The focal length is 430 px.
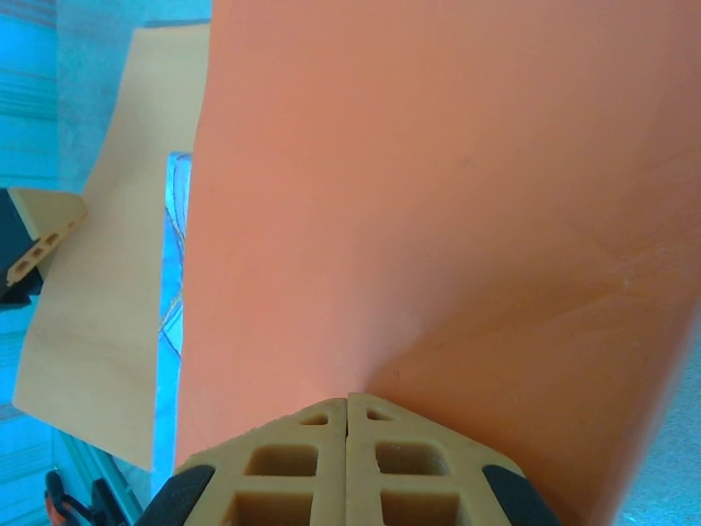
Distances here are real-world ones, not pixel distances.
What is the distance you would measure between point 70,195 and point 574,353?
0.311 meters

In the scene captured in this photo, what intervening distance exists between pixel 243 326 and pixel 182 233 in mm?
43

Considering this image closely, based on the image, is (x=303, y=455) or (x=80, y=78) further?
(x=80, y=78)

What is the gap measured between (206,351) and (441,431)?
0.092 meters

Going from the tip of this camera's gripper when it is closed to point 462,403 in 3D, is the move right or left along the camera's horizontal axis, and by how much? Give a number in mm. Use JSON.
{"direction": "right", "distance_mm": 22}

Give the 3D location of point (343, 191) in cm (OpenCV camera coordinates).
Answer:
(-0.1, -1.6, 9.8)

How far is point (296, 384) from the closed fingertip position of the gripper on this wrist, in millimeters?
24

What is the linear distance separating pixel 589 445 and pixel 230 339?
0.320ft

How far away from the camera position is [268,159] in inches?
4.47

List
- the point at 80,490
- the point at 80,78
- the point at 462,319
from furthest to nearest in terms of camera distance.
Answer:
1. the point at 80,490
2. the point at 80,78
3. the point at 462,319

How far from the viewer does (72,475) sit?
584 mm

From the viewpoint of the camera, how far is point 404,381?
3.58 inches

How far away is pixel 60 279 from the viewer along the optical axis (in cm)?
33.3

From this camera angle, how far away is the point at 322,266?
0.339 ft

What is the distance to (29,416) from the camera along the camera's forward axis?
62.7 cm

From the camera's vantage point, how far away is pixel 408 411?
82 millimetres

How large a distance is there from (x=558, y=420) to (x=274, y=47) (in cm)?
10.5

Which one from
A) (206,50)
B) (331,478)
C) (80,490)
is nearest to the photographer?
(331,478)

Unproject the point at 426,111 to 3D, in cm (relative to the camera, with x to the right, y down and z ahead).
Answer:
(1.6, -3.0, 8.6)

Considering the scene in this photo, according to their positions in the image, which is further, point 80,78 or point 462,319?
point 80,78

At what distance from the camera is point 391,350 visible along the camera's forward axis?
0.092 m

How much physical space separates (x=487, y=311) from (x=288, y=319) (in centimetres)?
5.4

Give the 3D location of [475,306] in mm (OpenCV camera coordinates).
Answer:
(24, 9, 82)

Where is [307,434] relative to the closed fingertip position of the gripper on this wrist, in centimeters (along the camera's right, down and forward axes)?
(-0.8, -0.4, -2.0)

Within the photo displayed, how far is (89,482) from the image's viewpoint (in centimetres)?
52.7

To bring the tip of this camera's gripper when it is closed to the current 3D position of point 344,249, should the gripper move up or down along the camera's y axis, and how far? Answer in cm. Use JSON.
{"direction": "up", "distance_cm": 3.6}

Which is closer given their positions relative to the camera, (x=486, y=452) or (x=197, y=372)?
(x=486, y=452)
